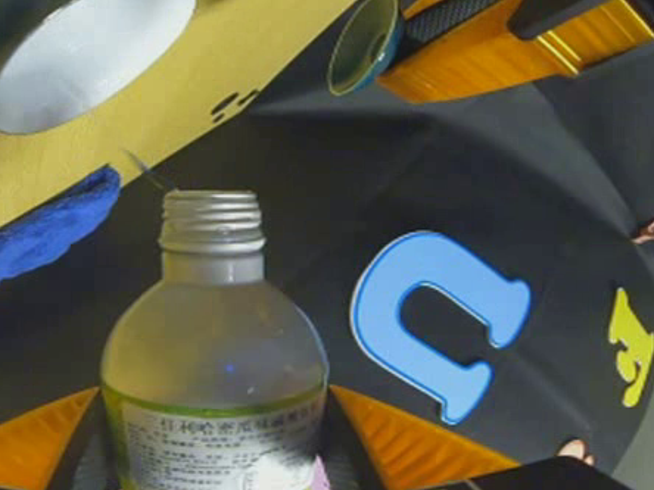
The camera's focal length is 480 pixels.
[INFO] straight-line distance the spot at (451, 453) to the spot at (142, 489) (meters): 0.081
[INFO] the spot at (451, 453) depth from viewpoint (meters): 0.102
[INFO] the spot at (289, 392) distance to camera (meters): 0.107
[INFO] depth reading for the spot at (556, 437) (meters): 0.634
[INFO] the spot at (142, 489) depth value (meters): 0.105
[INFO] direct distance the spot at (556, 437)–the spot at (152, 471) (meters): 0.736
